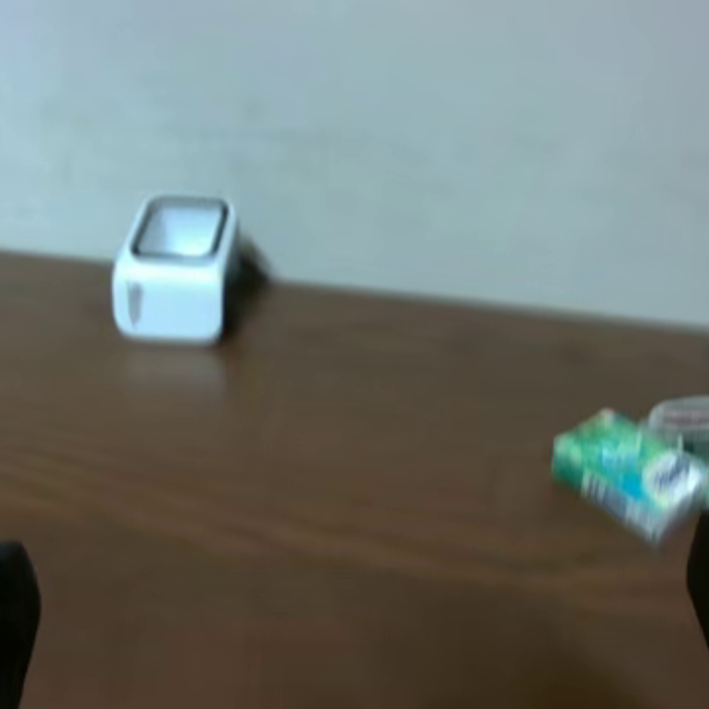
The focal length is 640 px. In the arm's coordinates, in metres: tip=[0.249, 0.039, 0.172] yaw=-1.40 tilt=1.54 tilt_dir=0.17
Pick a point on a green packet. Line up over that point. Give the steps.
Green packet: at (635, 475)
Spot straight below the gripper: below the image
Offset right in the image: about 0.168 m
Offset up in the image: about 0.224 m
Image right, in the arm's axes = (cos(yaw), sin(yaw)) = (cos(-1.40), sin(-1.40)) = (0.170, -0.985)
Image up, in the arm's axes = (-sin(yaw), cos(yaw)) = (0.985, 0.170)
Move = offset right * image right + offset up * image up = 0.168 * (0.170, -0.985) + 0.224 * (0.985, 0.170) = (0.249, -0.127) m
Goal = tip + move = (0.249, 0.039) + (0.249, -0.127) = (0.498, -0.088) m
Length of the move = sqrt(0.249^2 + (-0.127)^2) = 0.280 m
Lined up before the move (within 0.02 m)? 0.280 >= 0.02, so no
